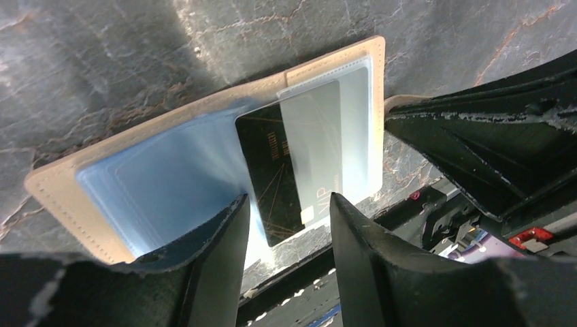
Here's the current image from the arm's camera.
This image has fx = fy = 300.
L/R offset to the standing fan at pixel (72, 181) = not visible
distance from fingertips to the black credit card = 0.9 inches
